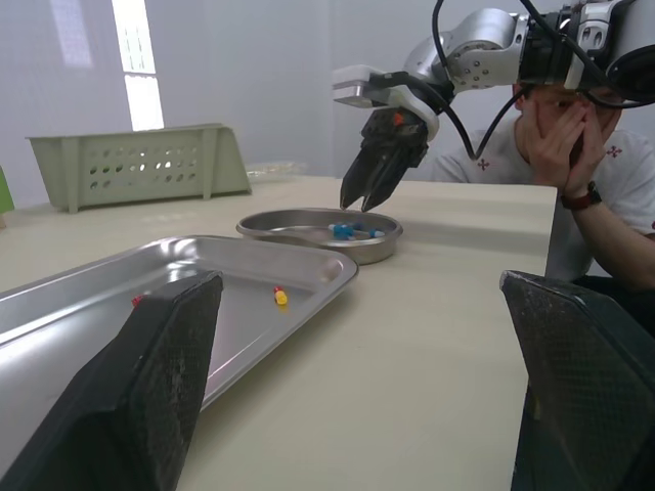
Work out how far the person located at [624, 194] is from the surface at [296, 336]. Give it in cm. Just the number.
94.4
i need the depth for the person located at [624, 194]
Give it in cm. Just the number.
89.5
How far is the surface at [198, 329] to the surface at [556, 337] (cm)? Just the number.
7.2
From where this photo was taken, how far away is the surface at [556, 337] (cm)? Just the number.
7.9
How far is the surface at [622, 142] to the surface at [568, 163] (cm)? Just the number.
21.2
